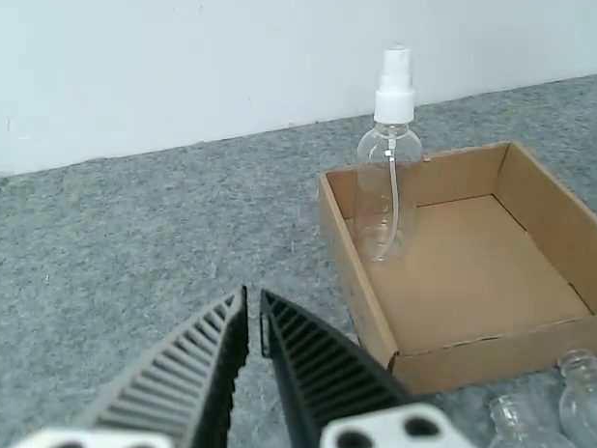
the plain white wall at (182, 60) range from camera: 0.53 meters
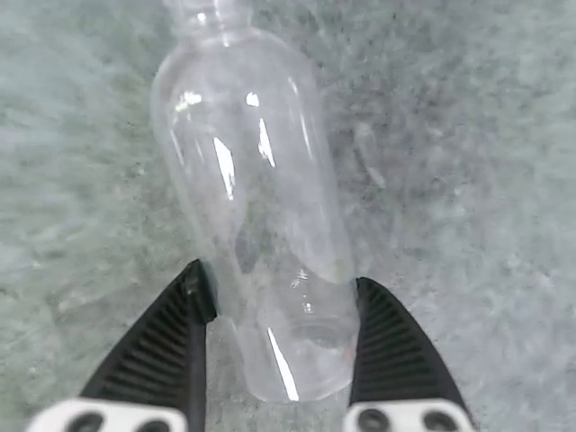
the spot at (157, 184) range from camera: 0.16 meters
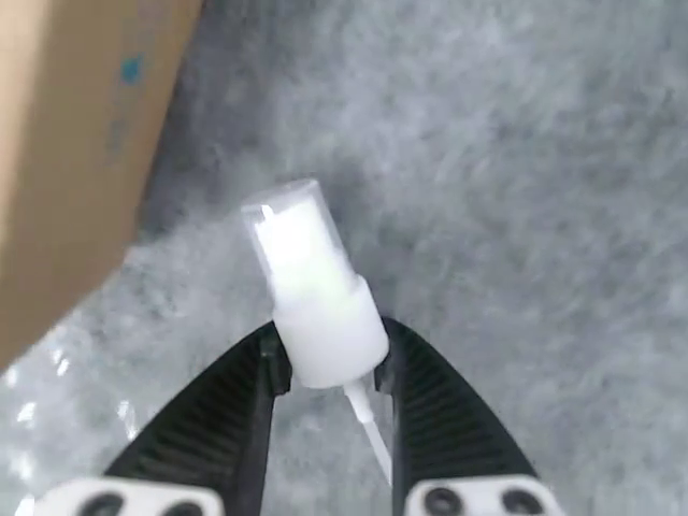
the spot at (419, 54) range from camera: 0.10 meters
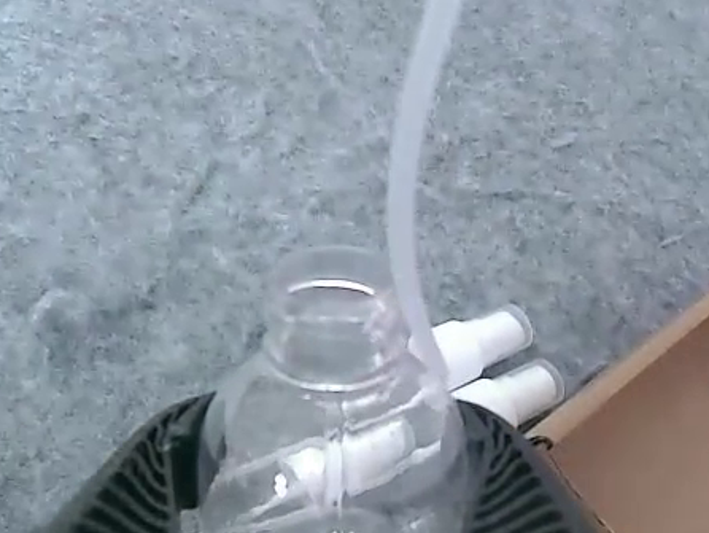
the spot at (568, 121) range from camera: 0.32 meters
